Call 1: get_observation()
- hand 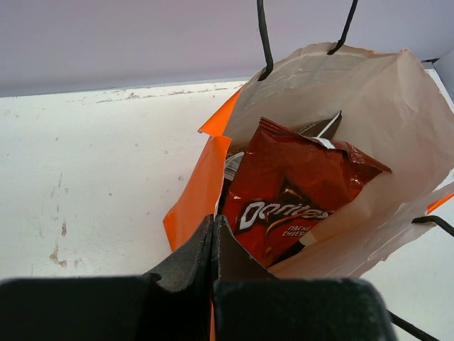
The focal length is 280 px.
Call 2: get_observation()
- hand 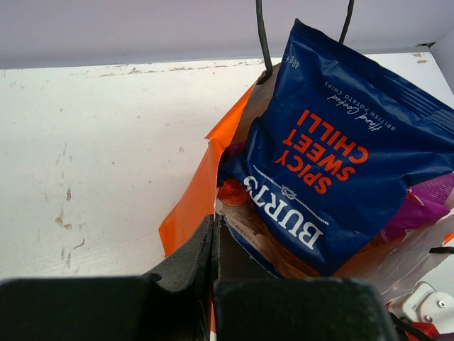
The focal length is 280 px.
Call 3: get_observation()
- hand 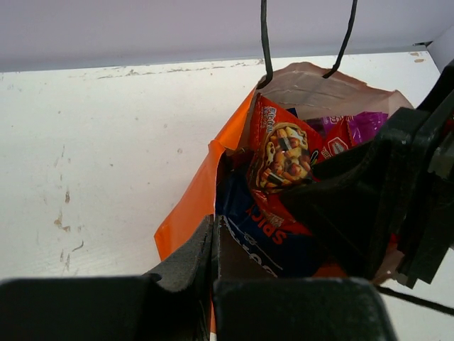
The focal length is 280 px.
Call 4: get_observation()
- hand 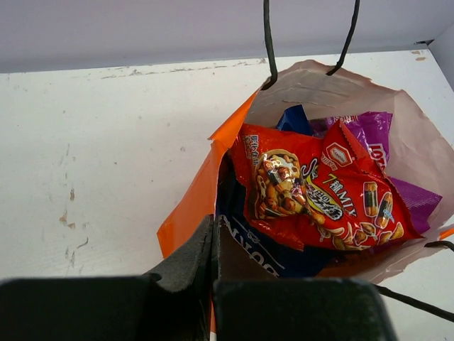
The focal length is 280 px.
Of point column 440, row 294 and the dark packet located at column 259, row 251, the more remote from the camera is point column 440, row 294.
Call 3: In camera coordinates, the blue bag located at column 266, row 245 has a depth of 20.0 cm.
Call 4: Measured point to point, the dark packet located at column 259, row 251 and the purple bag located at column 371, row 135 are 14.5 cm apart.
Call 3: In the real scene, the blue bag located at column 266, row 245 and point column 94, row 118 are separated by 32.9 cm, point to point.
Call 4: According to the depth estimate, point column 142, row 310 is 3.2 cm from the camera.
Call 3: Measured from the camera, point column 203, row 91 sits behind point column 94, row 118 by 6.1 cm.
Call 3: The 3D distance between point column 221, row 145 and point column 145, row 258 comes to 25.0 cm.
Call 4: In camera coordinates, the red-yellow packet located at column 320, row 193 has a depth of 19.1 cm.
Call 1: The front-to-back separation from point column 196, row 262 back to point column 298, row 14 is 32.2 cm.
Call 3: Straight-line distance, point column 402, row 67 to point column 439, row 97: 57.5 cm.
